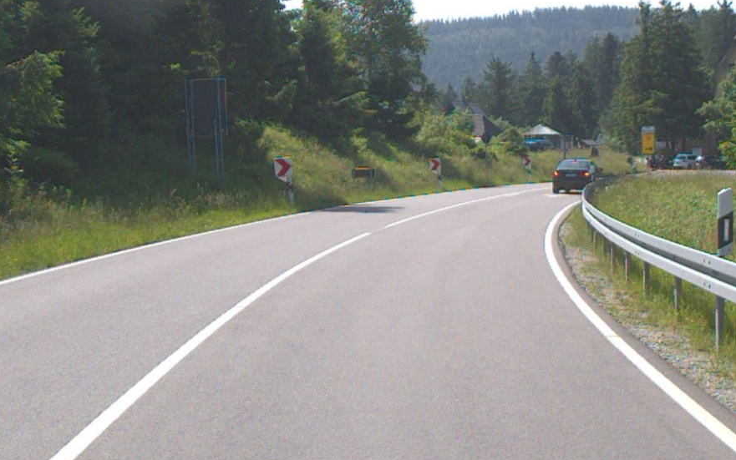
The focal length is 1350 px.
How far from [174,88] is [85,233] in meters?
22.7

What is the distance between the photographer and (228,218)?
33045 millimetres

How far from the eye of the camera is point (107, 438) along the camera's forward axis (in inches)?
290

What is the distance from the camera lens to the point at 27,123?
3013cm

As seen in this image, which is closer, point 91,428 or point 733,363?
point 91,428

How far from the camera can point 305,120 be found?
61.1 metres

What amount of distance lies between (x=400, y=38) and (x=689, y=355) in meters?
67.6

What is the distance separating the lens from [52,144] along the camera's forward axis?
35.9 meters

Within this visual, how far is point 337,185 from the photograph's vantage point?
1910 inches

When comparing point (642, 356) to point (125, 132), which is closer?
point (642, 356)

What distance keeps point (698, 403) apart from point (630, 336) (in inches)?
131

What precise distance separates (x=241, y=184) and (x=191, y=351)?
31148 millimetres

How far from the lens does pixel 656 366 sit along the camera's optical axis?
34.3ft

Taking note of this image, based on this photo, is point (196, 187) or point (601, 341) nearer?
point (601, 341)

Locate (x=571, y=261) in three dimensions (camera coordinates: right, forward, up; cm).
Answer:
(320, 2136, -47)

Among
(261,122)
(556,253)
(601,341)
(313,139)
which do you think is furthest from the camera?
(313,139)

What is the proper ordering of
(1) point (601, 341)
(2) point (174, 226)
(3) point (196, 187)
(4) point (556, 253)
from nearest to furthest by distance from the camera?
(1) point (601, 341), (4) point (556, 253), (2) point (174, 226), (3) point (196, 187)

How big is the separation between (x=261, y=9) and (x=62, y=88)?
11225 mm

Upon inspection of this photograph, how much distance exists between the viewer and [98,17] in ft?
133

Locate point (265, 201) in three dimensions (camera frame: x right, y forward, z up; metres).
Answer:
(-2.90, 37.99, 0.76)

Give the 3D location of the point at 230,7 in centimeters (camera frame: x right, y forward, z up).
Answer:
(-482, 4685, 743)

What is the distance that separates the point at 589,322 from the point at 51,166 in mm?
23625

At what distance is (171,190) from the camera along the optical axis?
36954mm
